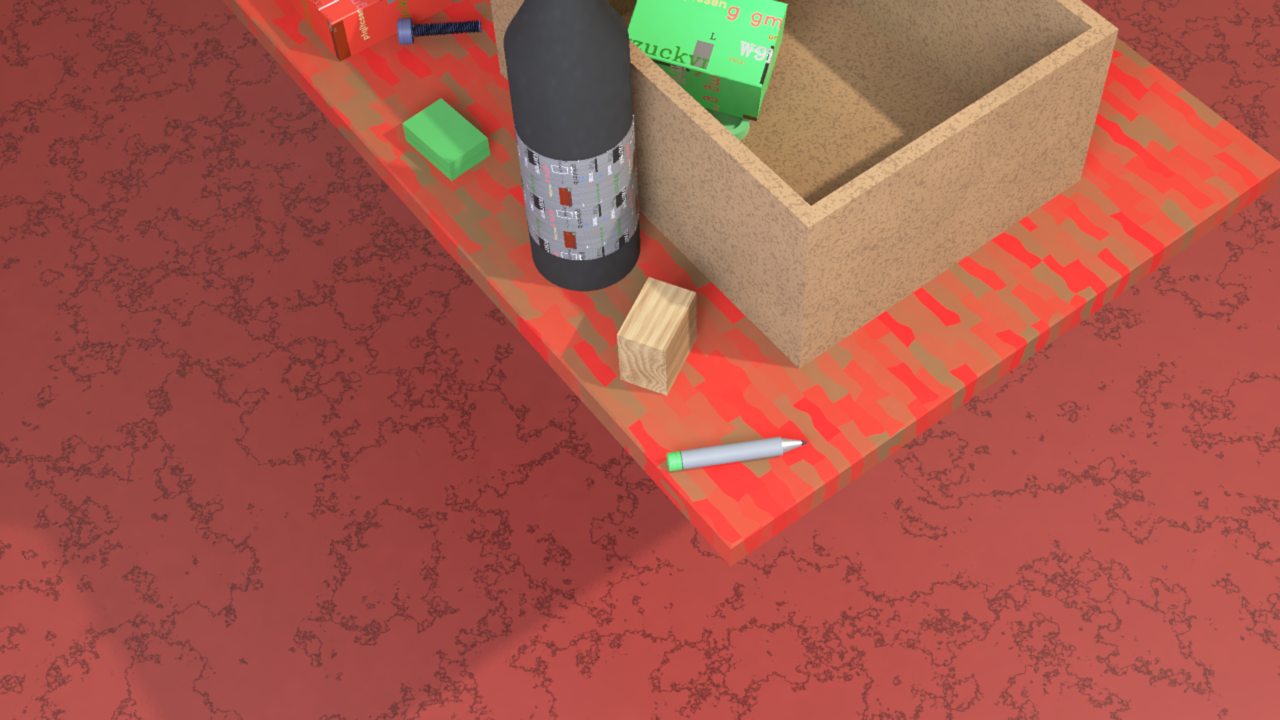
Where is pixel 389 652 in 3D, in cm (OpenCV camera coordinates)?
(-27.2, 31.7, 194.0)

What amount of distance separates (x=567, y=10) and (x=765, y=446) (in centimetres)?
34.7

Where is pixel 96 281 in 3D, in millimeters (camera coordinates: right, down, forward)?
(-683, -99, 2249)

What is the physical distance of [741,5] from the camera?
1458 millimetres

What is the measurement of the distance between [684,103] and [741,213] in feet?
0.294

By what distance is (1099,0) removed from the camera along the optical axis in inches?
97.30

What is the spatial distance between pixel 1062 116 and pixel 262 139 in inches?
51.66

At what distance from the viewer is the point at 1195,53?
2.408 m

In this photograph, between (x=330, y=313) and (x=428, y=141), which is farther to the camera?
(x=330, y=313)

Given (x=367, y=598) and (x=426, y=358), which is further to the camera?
(x=426, y=358)

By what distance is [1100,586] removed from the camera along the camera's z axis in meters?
1.956

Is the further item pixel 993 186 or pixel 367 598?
pixel 367 598

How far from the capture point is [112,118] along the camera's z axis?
94.83 inches

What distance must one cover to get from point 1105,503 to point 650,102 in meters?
0.928

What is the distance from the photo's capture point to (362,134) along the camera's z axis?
151.8 cm

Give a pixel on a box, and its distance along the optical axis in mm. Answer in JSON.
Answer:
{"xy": [713, 48], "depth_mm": 1446}

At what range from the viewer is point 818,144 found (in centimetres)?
149.0

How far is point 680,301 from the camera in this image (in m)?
1.332
